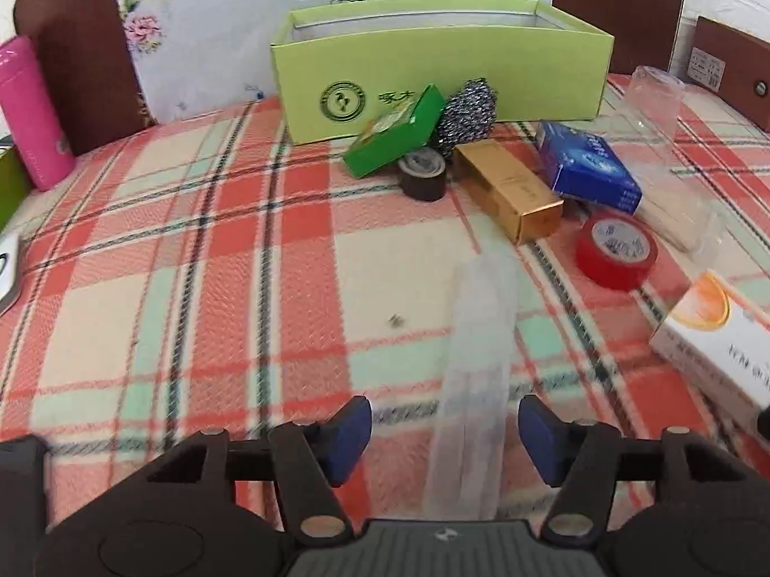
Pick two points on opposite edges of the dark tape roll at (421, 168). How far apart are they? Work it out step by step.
Real span: about 2.9 cm
Opposite edges: (399, 177), (445, 172)
Span in the image = sqrt((445 - 399)^2 + (177 - 172)^2) = 46 px
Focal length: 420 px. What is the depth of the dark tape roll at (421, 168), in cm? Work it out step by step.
Depth = focal length * real span / span in the image = 420 * 2.9 / 46 = 26.5 cm
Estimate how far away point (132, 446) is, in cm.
14.7
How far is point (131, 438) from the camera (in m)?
0.150
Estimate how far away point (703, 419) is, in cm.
16.7
